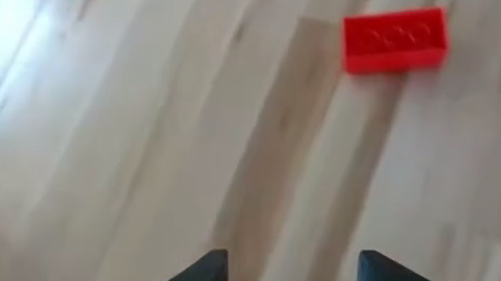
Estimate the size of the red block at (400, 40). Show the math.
Real size ≈ 6.3 cm
Endpoints: (345, 47), (446, 35)
Size in the image = √((446 − 345)² + (47 − 35)²) = 102 px
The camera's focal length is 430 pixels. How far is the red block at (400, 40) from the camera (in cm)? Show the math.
Distance = focal length × real size / size in the image = 430 × 6.3 / 102 = 26.6 cm
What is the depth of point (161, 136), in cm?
31.3
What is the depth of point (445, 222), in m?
0.260
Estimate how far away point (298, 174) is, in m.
0.285
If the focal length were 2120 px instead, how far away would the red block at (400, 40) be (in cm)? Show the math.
Distance = focal length × real size / size in the image = 2120 × 6.3 / 102 = 130.9 cm
